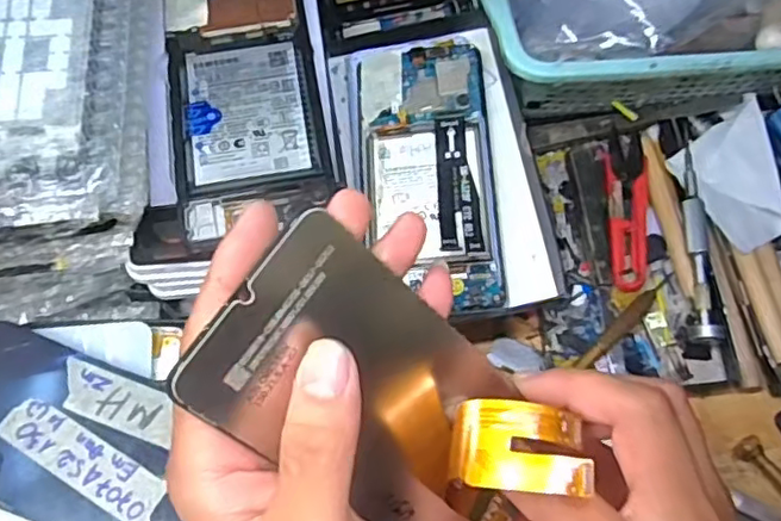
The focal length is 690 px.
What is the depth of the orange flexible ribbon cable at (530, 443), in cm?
23.6
